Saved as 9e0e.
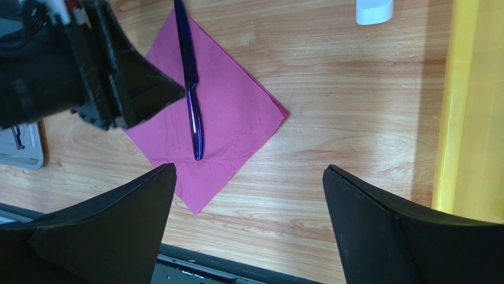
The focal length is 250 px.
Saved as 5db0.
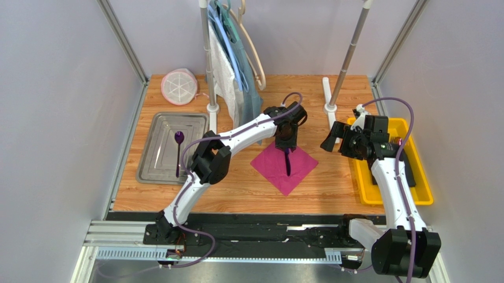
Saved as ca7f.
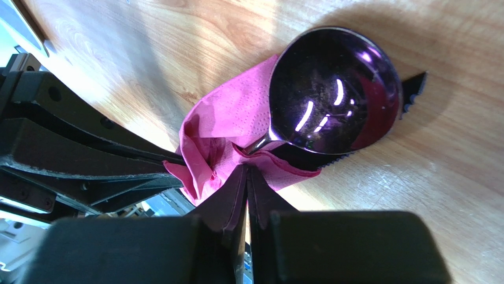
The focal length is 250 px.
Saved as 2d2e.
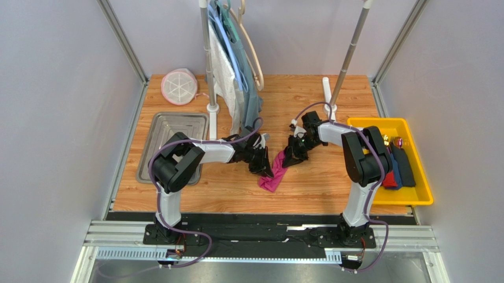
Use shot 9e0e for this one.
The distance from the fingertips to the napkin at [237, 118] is 17 centimetres.
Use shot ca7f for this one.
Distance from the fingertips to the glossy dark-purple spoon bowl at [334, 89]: 9 centimetres.
